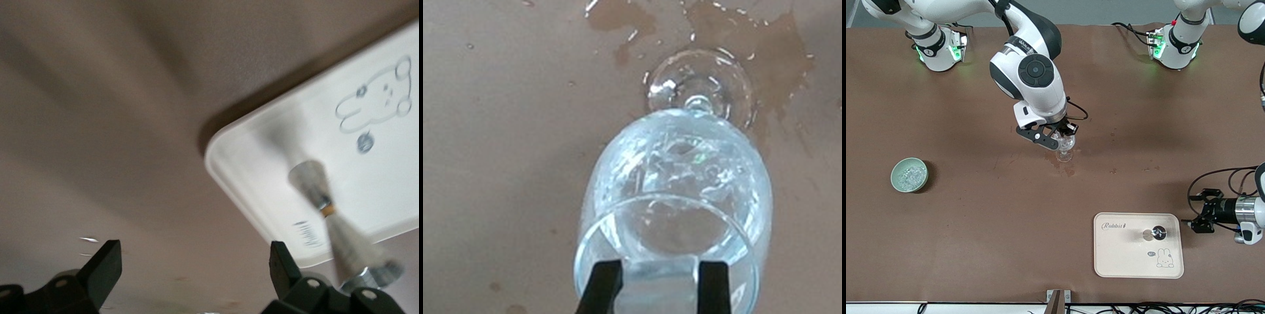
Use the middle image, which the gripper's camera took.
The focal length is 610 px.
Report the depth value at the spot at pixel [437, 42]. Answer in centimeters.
40.6cm
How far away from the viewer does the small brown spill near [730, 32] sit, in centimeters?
37.0cm
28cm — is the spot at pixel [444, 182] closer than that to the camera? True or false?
false
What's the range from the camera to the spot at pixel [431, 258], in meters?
0.473m
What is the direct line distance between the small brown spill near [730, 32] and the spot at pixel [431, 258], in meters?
0.274m
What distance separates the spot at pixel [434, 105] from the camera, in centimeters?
42.4cm
